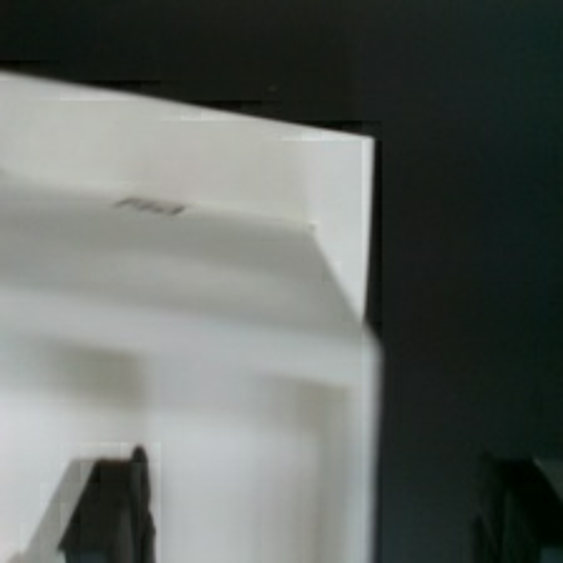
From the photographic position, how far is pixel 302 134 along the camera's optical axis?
0.146 meters

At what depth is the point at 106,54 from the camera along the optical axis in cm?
16.7

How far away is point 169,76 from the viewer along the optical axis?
16.9 centimetres

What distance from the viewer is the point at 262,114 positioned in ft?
0.564

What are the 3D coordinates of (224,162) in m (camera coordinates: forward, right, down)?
(0.146, -0.022, -0.024)

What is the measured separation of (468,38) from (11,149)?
18.3 cm

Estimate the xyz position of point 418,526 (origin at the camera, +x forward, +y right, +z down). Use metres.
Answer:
(0.193, 0.064, 0.068)

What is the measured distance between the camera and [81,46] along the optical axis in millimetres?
167

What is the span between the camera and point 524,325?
185 mm

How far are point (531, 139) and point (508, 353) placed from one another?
5.5 centimetres

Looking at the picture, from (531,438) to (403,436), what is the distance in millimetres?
62

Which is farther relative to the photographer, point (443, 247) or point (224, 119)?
point (443, 247)

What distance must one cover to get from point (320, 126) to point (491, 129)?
7.5cm

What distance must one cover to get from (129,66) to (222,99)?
0.130ft

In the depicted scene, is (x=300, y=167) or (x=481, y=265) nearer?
(x=300, y=167)

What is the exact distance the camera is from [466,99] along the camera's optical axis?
17.4cm

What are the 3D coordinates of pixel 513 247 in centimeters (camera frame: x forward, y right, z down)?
(18.1, 10.4, -0.8)

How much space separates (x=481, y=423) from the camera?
0.189 metres

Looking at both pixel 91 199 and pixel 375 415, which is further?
pixel 375 415

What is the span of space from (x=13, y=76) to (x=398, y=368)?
18.2cm

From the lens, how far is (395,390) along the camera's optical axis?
0.186 meters
